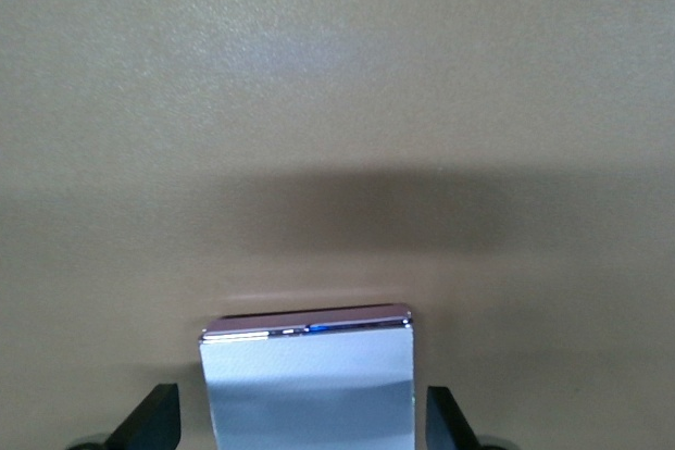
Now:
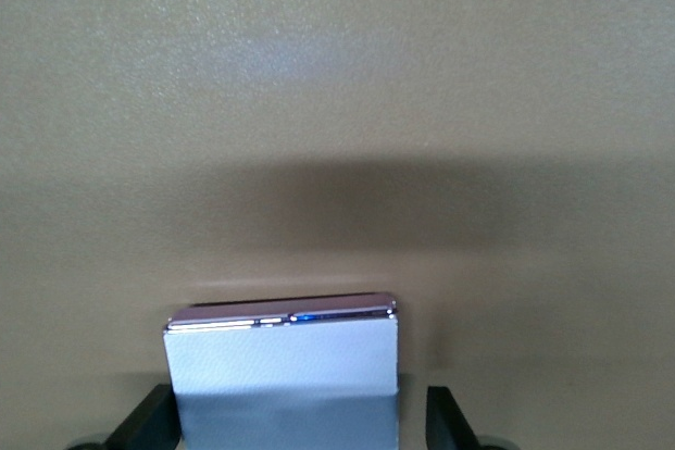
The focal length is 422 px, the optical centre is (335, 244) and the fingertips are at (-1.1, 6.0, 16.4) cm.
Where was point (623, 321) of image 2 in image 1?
[625, 323]
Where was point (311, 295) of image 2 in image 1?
[333, 306]
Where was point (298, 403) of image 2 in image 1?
[322, 405]
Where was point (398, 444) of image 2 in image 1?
[414, 437]
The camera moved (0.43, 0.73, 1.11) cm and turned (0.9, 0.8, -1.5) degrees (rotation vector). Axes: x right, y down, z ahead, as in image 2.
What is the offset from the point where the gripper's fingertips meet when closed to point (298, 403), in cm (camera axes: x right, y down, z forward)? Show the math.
In image 1: (322, 405)
Lens distortion: small
With the camera's turn undone = (322, 405) rotated by (-0.9, -0.8, 1.5) degrees = (312, 412)
Parallax in x = 312 - 298 = 14 px
Pixels from centre = 312 - 335 = -23 px
Depth = (focal length · move right - pixels from centre · move ahead) / parallax = (422 · 0.43 - (-23) · 1.11) / 14 = (181.46 - (-25.53)) / 14 = 206.99 / 14 = 14.8 cm
Right of the camera = (x - centre x) · depth / focal length = (298 - 335) · 14.8 / 422 = -1.3 cm
Down from the camera = (y - centre y) · depth / focal length = (403 - 244) · 14.8 / 422 = 5.6 cm
From the fingertips = (right, down, depth) - fingertips = (-1.3, 5.6, 14.8) - (-1.1, 6.0, 16.4) = (-0.2, -0.4, -1.6) cm
Between the fingers? yes
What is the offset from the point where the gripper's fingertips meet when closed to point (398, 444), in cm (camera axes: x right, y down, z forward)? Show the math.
In image 1: (414, 437)
Lens distortion: small
With the camera's turn undone = (414, 437) rotated by (-0.9, -0.8, 1.5) degrees = (403, 447)
Parallax in x = 403 - 398 = 5 px, too small to triangulate
Depth ≈ 14.8 cm
Right of the camera = (x - centre x) · depth / focal length = (398 - 335) · 14.8 / 422 = 2.2 cm
Down from the camera = (y - centre y) · depth / focal length = (444 - 244) · 14.8 / 422 = 7.0 cm
From the fingertips = (right, down, depth) - fingertips = (2.2, 7.0, 14.8) - (-1.1, 6.0, 16.4) = (3.3, 1.0, -1.6) cm
Between the fingers? maybe
